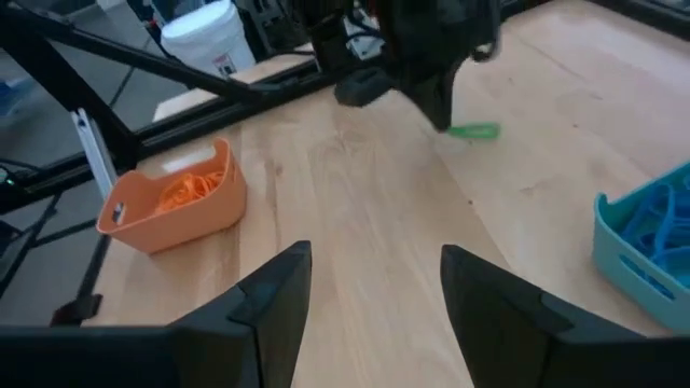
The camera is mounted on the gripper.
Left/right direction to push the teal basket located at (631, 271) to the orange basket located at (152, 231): left.
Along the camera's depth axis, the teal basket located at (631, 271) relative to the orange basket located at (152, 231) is closer.
